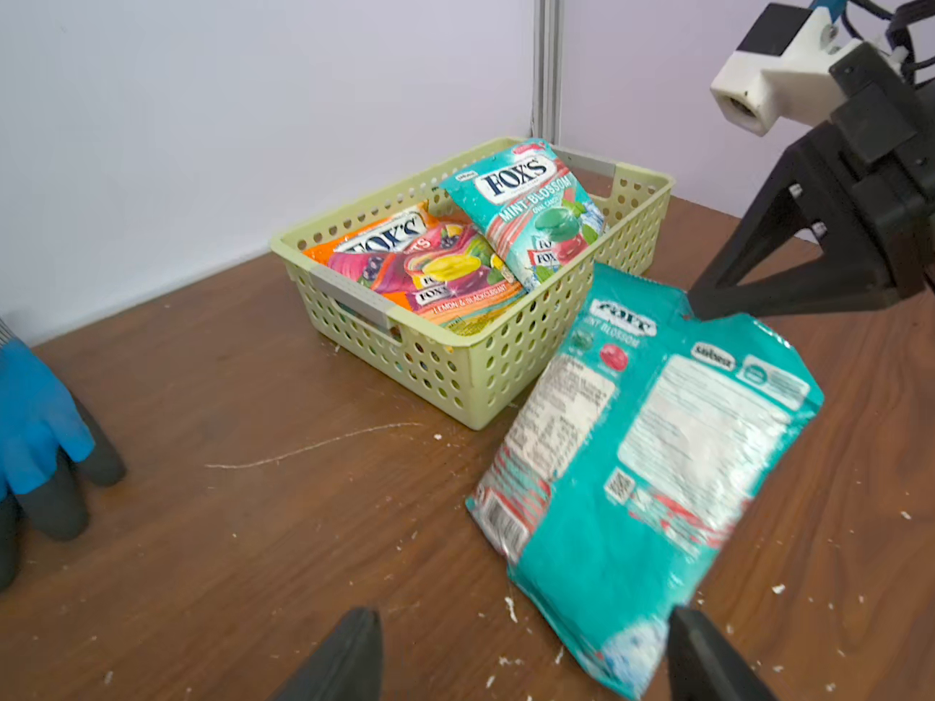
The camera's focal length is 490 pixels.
Where along the depth axis is the teal glossy candy packet at 648,464, counting from the camera, in cm? Number only.
Answer:
23.3
Where along the depth axis is the pale yellow-green perforated plastic basket at 476,380, counting from the camera, in cm? Number only.
Answer:
30.7
Where along the depth axis is the brown wooden table at 244,442, counting from the camera, in cm? Number only.
Answer:
33.4
Does the teal glossy candy packet at 648,464 stretch wider than 30 cm? Answer yes or no.
Answer:
no
